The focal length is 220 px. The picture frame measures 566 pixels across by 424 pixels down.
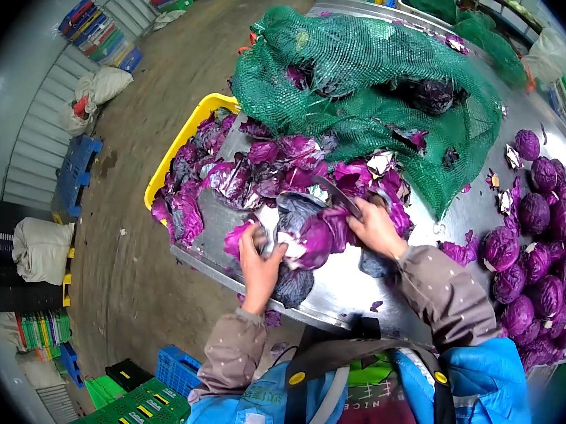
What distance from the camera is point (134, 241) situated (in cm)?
151.0

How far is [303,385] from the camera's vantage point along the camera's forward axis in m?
0.200

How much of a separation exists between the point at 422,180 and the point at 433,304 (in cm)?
25.5

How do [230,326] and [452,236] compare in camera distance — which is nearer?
[230,326]

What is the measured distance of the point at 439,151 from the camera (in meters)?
0.411

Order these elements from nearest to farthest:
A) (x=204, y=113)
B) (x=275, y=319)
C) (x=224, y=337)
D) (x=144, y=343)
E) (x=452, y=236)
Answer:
1. (x=224, y=337)
2. (x=452, y=236)
3. (x=204, y=113)
4. (x=275, y=319)
5. (x=144, y=343)

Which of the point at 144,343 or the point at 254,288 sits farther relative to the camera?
the point at 144,343

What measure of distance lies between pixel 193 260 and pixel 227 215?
0.136m

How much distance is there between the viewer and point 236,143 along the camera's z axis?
1.736 feet

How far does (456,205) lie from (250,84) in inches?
20.92

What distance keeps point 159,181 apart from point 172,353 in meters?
1.234

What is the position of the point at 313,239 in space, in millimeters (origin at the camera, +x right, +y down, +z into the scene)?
(51, 46, 357)

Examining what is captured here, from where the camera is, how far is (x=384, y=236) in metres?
0.320

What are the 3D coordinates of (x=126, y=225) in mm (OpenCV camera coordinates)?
(-1410, 110, 1585)

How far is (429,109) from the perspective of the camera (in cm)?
38.5

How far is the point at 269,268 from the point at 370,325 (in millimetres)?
218

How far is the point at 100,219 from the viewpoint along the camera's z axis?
5.462ft

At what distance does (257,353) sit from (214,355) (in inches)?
2.90

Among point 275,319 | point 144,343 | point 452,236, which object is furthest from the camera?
point 144,343

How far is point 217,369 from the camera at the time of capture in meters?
0.266

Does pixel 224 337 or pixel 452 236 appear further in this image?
pixel 452 236

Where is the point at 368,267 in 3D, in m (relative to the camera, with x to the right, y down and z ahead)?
(0.163, 0.106, 0.381)

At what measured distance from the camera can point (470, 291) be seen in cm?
21.0
